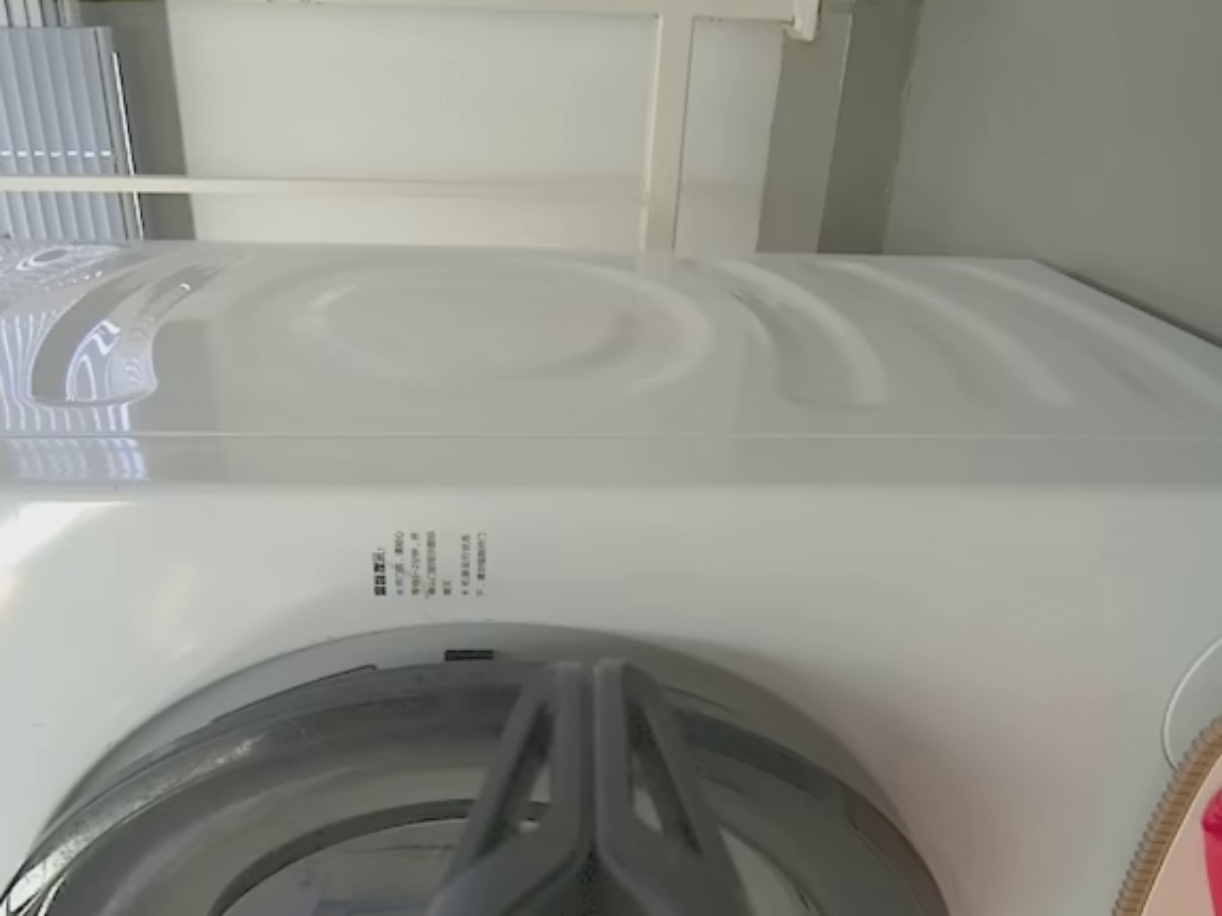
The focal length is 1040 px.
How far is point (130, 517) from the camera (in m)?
0.385
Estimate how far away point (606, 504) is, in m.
0.379
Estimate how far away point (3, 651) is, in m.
0.408
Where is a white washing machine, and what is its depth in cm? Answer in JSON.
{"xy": [92, 572], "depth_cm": 39.5}
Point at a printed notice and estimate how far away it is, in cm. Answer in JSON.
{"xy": [432, 566], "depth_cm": 39.8}
